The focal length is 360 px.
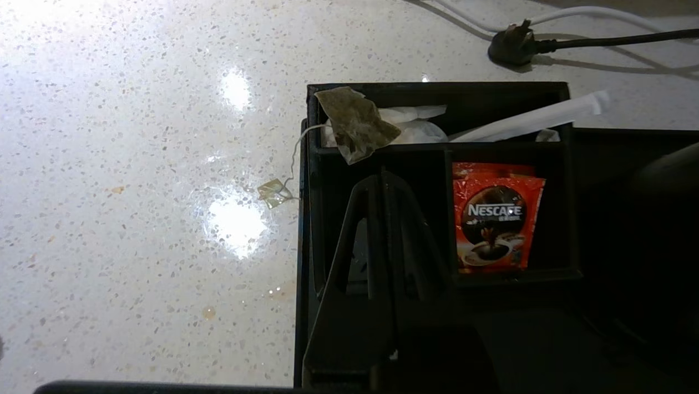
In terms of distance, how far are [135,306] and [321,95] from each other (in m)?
0.18

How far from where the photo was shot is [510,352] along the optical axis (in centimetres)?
23.3

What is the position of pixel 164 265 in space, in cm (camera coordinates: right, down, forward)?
(-12.6, 4.7, 24.5)

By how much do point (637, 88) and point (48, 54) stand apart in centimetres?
52.6

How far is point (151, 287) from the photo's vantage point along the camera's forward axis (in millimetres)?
240

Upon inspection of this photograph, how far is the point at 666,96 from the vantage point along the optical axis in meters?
0.34

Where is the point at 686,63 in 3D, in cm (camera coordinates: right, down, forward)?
(33.8, -13.4, 35.4)

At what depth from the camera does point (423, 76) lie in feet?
1.07

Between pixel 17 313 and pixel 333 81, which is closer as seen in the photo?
pixel 17 313

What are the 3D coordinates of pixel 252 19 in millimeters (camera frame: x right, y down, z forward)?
(-88, -160, 325)

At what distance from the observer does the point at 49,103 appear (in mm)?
279

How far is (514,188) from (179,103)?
25.8 centimetres

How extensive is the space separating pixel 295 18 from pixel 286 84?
0.07 metres

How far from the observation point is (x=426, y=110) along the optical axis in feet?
0.73

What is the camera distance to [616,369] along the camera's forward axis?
234 millimetres

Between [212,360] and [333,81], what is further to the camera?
[333,81]

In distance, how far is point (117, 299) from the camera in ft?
0.78

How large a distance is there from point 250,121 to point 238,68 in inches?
2.10

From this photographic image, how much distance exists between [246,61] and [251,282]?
0.611 ft

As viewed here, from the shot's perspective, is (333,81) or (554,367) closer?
(554,367)

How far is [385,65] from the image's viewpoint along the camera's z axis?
326 mm
